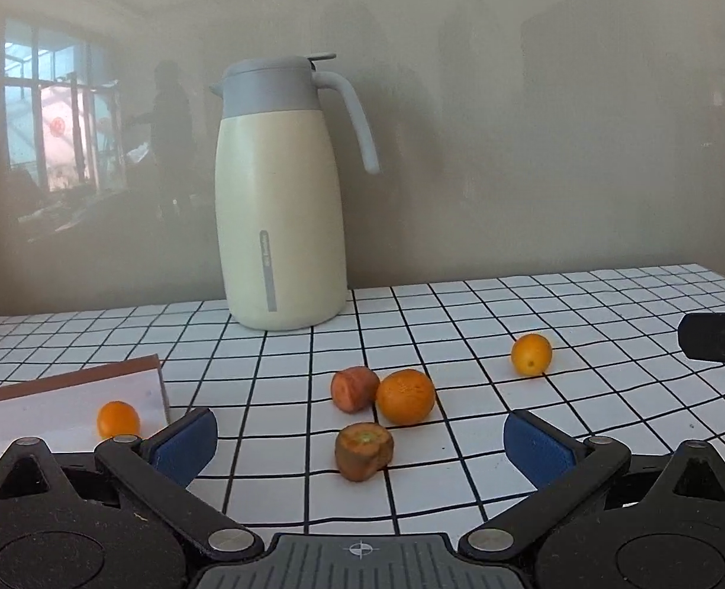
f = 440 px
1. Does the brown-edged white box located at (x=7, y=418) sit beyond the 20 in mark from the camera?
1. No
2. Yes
1. No
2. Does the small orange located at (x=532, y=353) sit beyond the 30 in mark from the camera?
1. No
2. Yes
1. No
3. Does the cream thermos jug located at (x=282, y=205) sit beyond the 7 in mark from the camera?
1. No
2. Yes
2. Yes
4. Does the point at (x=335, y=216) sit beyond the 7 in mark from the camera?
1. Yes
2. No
1. Yes
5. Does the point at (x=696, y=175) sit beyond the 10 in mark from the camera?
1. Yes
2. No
1. Yes
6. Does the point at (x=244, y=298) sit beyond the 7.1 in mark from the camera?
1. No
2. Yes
2. Yes
